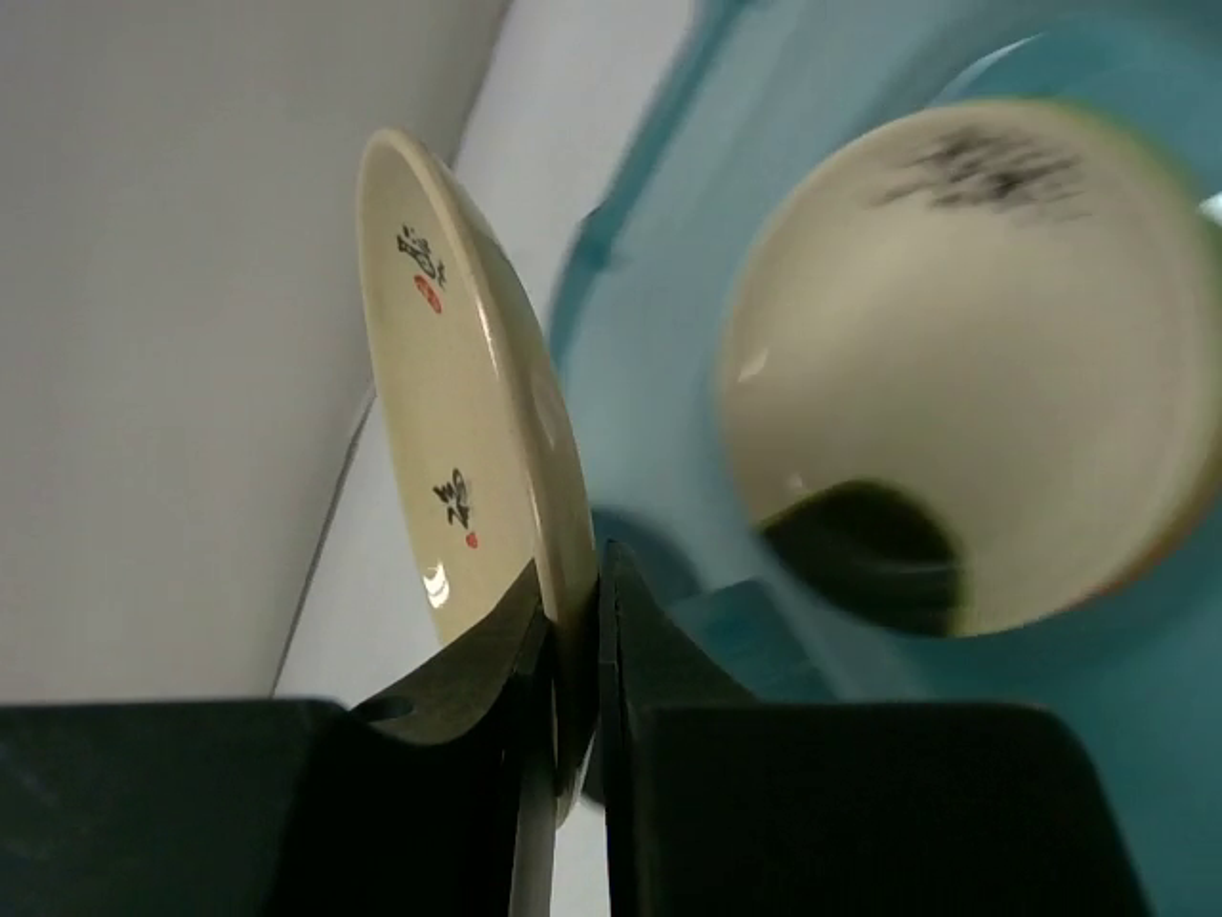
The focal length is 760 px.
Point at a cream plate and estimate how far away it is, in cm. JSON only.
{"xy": [969, 386], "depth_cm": 21.0}
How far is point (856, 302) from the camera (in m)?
0.239
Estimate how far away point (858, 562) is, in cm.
23.6
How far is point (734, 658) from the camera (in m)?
0.248
